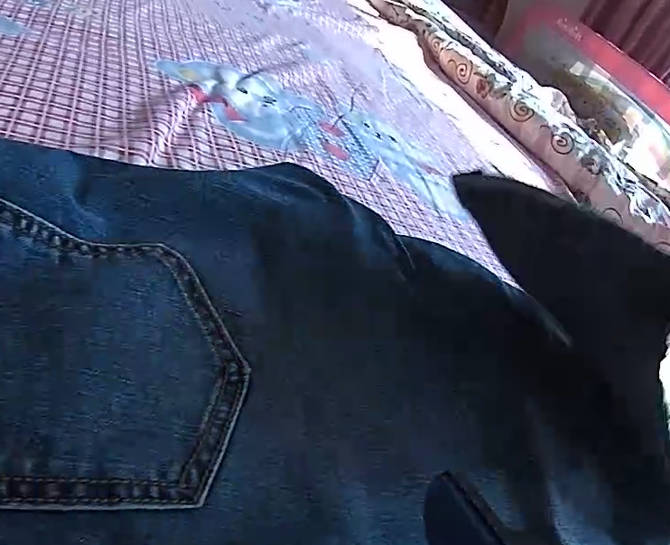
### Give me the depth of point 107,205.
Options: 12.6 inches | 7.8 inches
7.8 inches

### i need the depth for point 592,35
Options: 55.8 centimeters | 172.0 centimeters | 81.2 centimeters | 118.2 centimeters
172.0 centimeters

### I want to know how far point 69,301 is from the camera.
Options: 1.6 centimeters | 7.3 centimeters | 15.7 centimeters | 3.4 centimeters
15.7 centimeters

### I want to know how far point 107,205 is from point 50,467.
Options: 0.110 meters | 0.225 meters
0.110 meters

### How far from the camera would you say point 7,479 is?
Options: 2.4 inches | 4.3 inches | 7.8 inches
4.3 inches

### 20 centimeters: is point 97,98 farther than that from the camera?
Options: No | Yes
Yes

